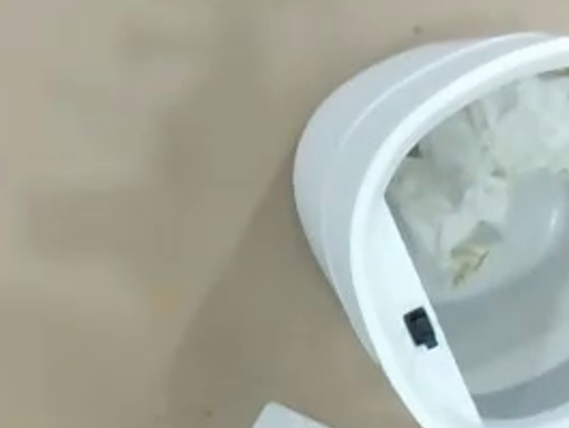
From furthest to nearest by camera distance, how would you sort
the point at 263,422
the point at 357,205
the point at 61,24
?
the point at 263,422, the point at 61,24, the point at 357,205

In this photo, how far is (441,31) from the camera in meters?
0.35

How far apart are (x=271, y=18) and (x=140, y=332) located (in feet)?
0.52

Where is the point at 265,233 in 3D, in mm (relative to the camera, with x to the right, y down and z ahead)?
(-9, 9, 362)

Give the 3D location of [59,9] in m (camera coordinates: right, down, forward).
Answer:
(-0.098, -0.093, 0.331)

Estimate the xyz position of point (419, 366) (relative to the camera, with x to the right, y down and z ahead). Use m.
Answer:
(0.043, 0.047, 0.242)

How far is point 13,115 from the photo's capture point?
33.8 centimetres

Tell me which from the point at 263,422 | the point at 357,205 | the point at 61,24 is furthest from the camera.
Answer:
the point at 263,422

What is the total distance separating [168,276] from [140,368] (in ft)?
0.16

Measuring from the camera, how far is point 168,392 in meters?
0.37

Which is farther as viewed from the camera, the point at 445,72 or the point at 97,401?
the point at 97,401

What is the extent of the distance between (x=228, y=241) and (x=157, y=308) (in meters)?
0.05

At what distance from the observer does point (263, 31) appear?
0.34 m

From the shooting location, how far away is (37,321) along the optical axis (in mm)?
358

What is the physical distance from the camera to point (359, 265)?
0.23 metres

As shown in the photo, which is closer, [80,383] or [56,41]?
[56,41]

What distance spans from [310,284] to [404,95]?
14.4 cm

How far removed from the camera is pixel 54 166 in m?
0.34

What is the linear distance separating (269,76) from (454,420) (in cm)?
17.5

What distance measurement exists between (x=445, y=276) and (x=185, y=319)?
124 mm

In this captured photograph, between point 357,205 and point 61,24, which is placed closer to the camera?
point 357,205

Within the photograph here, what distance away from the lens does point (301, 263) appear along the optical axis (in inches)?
14.46

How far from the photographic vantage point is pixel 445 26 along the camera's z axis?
352 millimetres
